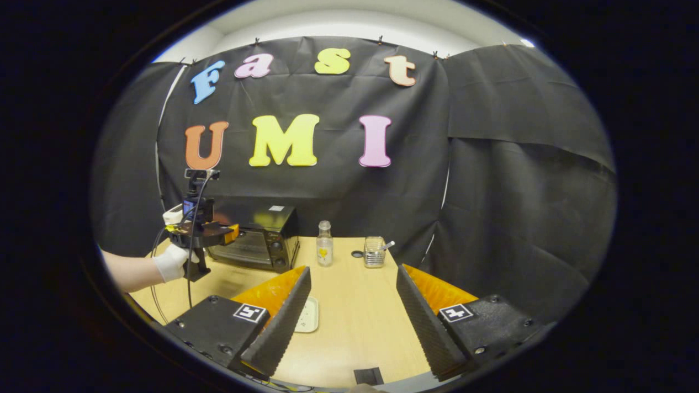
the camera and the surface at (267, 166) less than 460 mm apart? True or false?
false

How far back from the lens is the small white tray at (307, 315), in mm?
Roughly 350 mm from the viewpoint.

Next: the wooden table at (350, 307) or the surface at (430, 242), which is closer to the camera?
Pretty sure it's the wooden table at (350, 307).

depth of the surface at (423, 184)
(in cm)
Estimated at 95.1 cm.

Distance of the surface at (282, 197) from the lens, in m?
Looks like 0.875 m.

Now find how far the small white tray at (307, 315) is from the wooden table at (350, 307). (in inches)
They're about 4.8 in apart.

